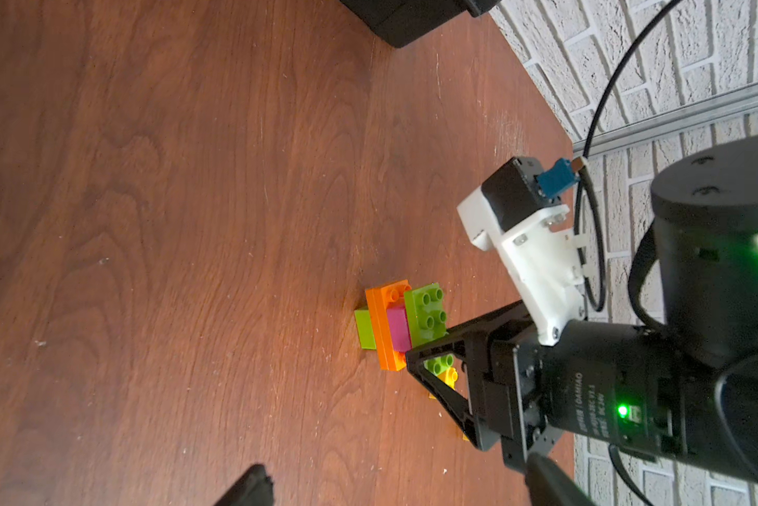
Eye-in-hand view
- What lateral offset do the fingertips have to make up to be aligned with the pink building block near <401, 324> in inches? Reply in plain English.
- Roughly 0.1 in to the left.
- With 16 in more along my pointing direction, would I still be short of the pink building block near <401, 324>?
- No.
